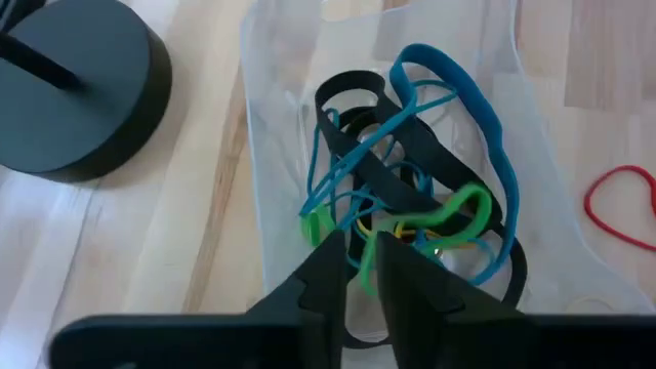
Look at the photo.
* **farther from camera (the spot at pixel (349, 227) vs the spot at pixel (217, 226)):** The spot at pixel (217, 226)
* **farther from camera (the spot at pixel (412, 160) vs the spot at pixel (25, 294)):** The spot at pixel (25, 294)
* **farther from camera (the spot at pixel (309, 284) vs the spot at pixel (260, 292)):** The spot at pixel (260, 292)
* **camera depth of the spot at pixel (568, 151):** 20.5 cm
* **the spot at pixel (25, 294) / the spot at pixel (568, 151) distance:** 38.6 cm
